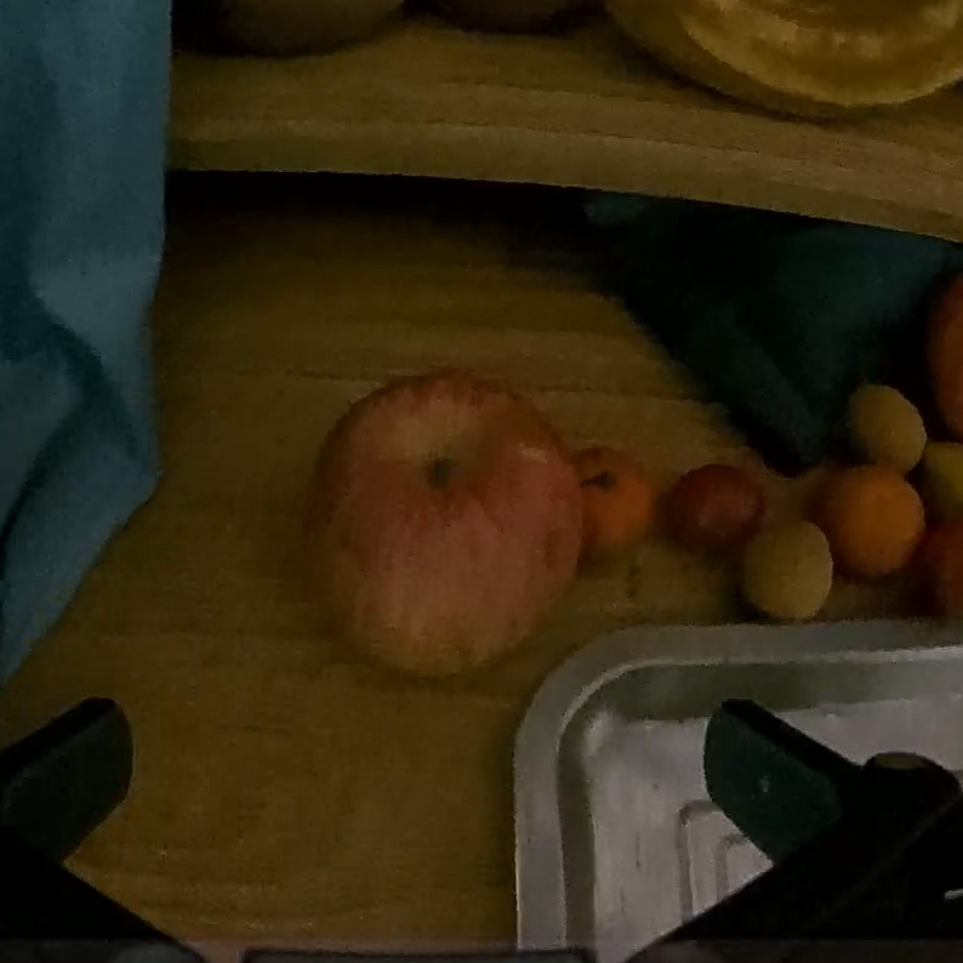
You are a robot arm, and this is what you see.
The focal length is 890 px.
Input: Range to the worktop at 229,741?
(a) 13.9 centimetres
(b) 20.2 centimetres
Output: b
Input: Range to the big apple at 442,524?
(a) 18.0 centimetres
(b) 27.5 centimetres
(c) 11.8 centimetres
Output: a
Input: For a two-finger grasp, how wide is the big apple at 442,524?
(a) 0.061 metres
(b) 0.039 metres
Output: a
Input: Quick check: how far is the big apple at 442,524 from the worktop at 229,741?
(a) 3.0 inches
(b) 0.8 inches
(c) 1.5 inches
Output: a
